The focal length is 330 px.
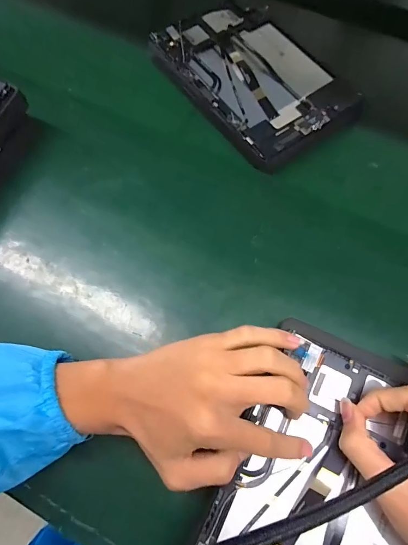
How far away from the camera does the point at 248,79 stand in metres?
0.410

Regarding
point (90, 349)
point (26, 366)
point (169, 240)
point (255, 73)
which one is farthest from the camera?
point (255, 73)

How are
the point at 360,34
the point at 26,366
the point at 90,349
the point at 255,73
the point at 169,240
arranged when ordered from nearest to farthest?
the point at 26,366 → the point at 90,349 → the point at 169,240 → the point at 255,73 → the point at 360,34

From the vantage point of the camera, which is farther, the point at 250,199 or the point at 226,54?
the point at 226,54

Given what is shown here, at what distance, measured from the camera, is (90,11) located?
1.411 metres

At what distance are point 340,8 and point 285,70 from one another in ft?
2.318

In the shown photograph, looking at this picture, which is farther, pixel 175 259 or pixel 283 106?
pixel 283 106

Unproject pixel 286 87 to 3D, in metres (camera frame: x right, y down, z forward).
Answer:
(0.098, -0.220, 0.405)

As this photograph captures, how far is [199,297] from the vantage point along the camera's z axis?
1.104 ft

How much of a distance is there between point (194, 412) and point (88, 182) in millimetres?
287

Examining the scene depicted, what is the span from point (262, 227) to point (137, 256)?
0.137 m

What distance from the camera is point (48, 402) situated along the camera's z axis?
9.83 inches

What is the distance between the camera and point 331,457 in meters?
0.254

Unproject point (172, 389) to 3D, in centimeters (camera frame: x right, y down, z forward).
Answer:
(-2.3, 8.5, 23.7)

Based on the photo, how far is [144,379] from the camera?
0.253 m

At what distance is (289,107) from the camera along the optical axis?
39.1 centimetres

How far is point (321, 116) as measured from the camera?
1.256ft

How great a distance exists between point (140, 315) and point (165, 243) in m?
0.082

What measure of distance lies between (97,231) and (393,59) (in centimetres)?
99.0

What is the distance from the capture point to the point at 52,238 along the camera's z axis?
0.361 m

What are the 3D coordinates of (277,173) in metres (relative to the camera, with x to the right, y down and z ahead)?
(0.084, -0.112, 0.382)

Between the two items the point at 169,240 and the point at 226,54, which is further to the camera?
the point at 226,54

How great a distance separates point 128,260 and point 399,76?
0.994m
